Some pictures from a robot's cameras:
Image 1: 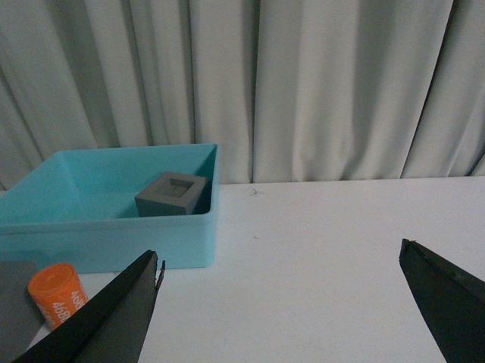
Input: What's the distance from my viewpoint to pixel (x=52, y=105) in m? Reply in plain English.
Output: About 0.542 m from the camera.
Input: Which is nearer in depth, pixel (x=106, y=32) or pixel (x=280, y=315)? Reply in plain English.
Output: Pretty sure it's pixel (x=280, y=315).
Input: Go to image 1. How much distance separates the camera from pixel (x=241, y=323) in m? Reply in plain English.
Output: 0.365 m or so.
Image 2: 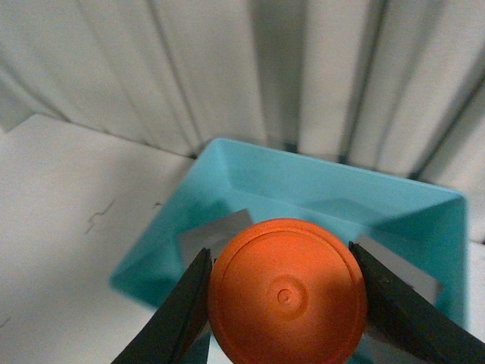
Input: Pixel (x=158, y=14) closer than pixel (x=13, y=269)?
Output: Yes.
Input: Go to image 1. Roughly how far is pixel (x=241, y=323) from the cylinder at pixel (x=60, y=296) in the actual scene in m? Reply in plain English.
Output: I get 0.204 m.
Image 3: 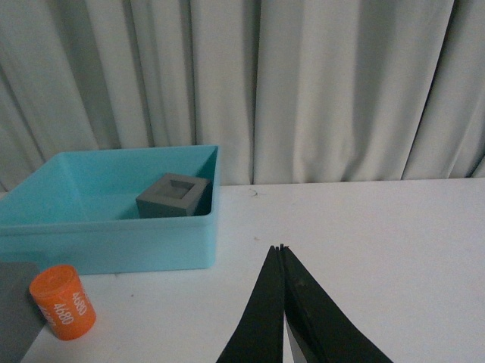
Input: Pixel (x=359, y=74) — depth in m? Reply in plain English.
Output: Somewhere near 0.519 m.
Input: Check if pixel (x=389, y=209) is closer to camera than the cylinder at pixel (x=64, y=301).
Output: No.
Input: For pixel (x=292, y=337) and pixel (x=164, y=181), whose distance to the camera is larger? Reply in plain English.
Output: It's pixel (x=164, y=181).
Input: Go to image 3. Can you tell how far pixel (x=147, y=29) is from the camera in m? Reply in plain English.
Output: The depth is 0.472 m.
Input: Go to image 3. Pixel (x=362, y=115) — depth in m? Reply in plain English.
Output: About 0.561 m from the camera.
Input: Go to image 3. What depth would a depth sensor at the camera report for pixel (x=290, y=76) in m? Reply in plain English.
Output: Maybe 0.504 m.
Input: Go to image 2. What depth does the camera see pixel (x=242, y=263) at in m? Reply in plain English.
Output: Roughly 0.088 m.
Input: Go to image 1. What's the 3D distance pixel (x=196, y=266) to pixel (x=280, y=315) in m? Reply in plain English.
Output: About 0.139 m apart.
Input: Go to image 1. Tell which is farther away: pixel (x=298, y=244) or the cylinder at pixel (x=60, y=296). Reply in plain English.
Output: Pixel (x=298, y=244) sits farther back.
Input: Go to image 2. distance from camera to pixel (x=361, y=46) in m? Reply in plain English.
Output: About 0.263 m from the camera.
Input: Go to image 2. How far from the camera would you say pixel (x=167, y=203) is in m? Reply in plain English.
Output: Depth: 0.345 m.
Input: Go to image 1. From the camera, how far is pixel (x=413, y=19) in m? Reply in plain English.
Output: Its depth is about 0.455 m.
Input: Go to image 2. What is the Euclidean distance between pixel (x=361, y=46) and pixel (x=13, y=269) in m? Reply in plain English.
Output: About 0.546 m, straight-line.
